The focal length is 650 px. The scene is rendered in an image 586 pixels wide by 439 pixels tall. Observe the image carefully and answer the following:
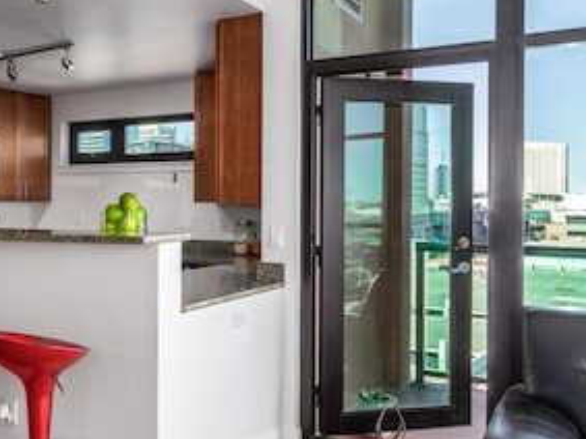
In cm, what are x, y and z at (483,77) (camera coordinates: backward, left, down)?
(-324, -93, -70)

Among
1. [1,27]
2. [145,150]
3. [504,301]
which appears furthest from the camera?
[145,150]

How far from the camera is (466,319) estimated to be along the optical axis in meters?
3.35

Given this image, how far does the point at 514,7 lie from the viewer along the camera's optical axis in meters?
3.07

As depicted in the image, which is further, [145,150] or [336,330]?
[145,150]

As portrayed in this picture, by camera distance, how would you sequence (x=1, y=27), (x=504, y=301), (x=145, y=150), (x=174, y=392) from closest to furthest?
1. (x=174, y=392)
2. (x=504, y=301)
3. (x=1, y=27)
4. (x=145, y=150)

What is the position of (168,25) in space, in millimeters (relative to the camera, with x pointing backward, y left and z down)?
(-3762, 740, -1147)

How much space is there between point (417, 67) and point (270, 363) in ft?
5.63

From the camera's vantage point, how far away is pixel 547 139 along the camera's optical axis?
10.3 ft

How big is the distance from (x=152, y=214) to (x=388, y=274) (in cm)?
262

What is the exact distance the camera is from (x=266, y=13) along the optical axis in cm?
356

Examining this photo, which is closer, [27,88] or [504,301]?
[504,301]

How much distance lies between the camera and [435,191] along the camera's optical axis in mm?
3399

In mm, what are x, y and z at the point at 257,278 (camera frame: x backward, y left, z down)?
(-3535, 199, 320)

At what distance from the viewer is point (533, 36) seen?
3047 mm

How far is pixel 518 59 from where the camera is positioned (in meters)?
3.09

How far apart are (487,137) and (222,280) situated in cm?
151

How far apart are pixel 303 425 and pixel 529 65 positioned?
2.17 metres

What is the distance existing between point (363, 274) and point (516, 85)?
4.05ft

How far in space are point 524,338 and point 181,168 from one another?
3.33 meters

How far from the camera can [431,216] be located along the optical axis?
342 cm

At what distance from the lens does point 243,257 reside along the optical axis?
4425 mm

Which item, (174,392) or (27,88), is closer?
(174,392)
